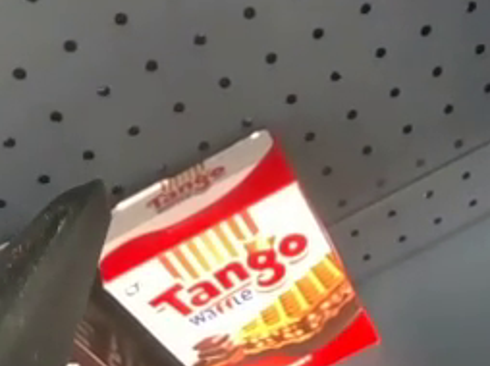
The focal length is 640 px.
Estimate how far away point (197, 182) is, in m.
0.302
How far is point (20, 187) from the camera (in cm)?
30.7
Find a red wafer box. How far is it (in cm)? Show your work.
Pixel: (238, 286)
Edges: (143, 325), (327, 231)
Apparent span = sqrt((327 - 143)**2 + (325 - 231)**2) = 207 px
True span ~ 9.9 cm
Depth = focal length * true span / apparent span = 640 * 9.9 / 207 = 30.6 cm
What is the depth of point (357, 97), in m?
0.326
